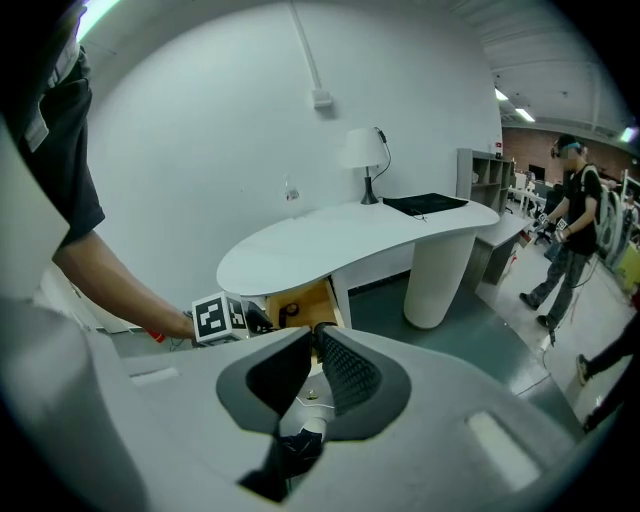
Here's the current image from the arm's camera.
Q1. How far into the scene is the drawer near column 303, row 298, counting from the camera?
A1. 57.3cm.

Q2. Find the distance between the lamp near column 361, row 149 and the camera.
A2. 57.9cm.

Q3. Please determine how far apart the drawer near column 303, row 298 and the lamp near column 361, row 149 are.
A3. 68.1cm.

